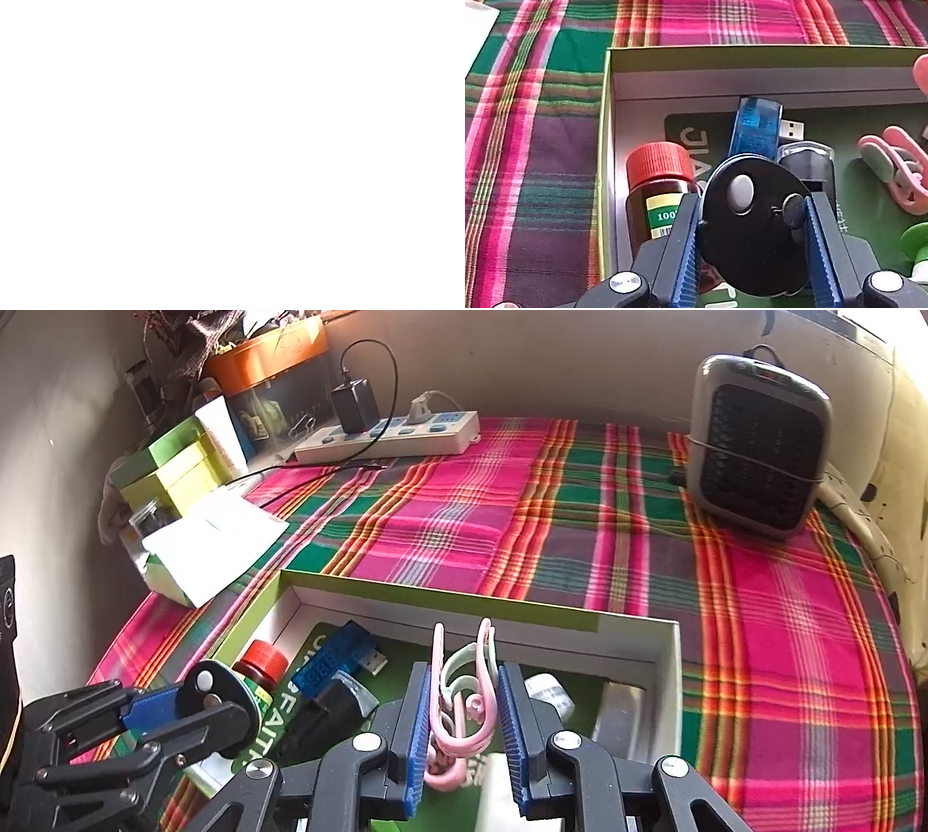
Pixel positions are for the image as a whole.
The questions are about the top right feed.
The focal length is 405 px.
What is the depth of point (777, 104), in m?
0.201
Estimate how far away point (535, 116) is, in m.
0.189
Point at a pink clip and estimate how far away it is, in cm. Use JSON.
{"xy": [901, 174], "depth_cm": 18.2}
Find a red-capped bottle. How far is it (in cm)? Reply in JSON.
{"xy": [655, 186], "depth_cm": 14.2}
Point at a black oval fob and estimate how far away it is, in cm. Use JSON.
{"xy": [745, 239], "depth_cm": 10.9}
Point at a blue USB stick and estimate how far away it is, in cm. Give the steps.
Location: (757, 116)
Edge pixels: (733, 125), (779, 131)
Size in the image = √((779 − 733)² + (131 − 125)²) = 46 px
Real size ≈ 2.1 cm
Depth = focal length × real size / size in the image = 405 × 2.1 / 46 = 18.5 cm
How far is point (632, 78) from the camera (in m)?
0.196
